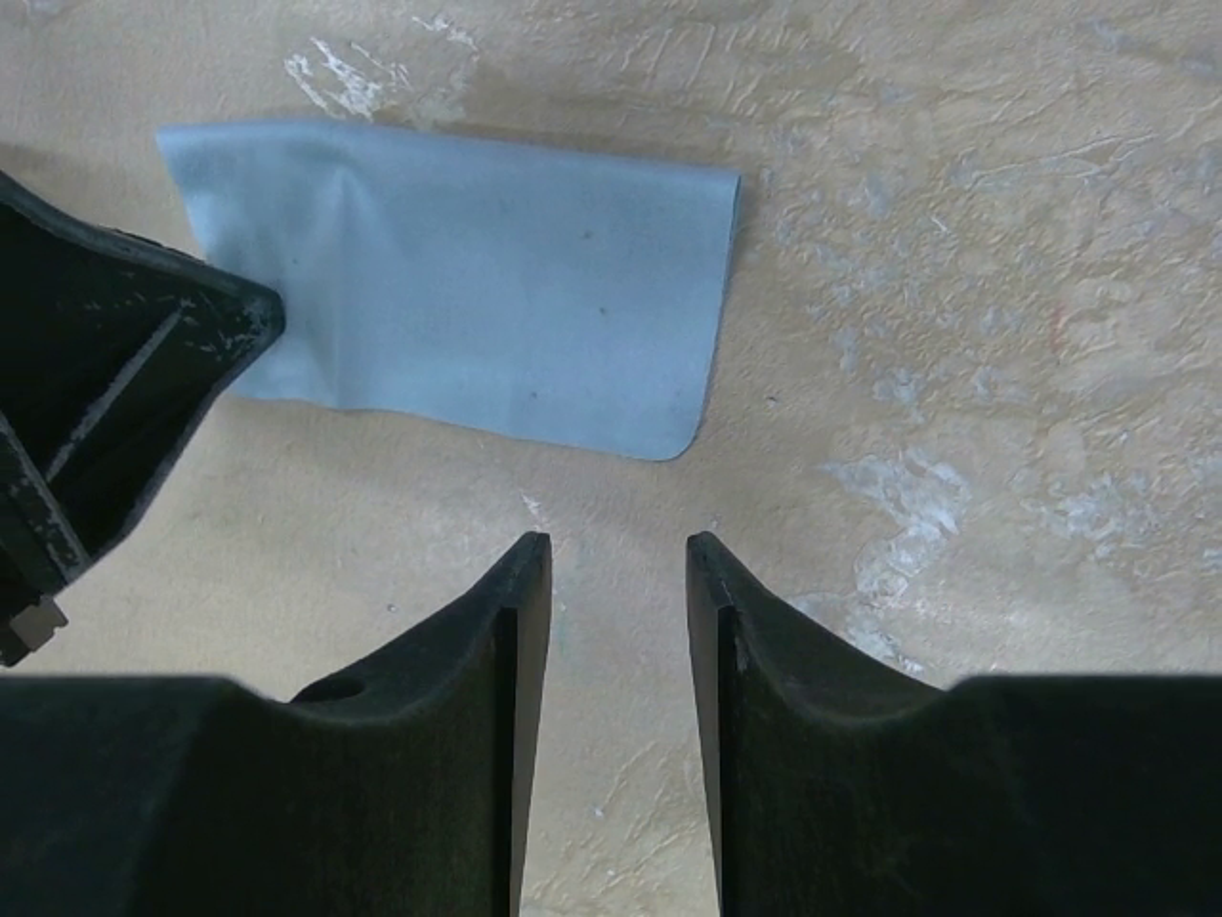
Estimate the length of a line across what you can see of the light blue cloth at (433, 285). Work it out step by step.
Actual span: about 6.4 cm
Edges: (417, 414), (452, 139)
Span in pixels = sqrt((452 - 417)^2 + (414 - 139)^2) = 277 px
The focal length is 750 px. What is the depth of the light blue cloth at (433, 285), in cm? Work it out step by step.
Depth = focal length * actual span / span in pixels = 750 * 6.4 / 277 = 17.3 cm
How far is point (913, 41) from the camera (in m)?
0.145
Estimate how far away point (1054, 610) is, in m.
0.166
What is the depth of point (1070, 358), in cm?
15.3
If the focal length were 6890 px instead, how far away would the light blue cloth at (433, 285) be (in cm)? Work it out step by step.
Depth = focal length * actual span / span in pixels = 6890 * 6.4 / 277 = 159.2 cm
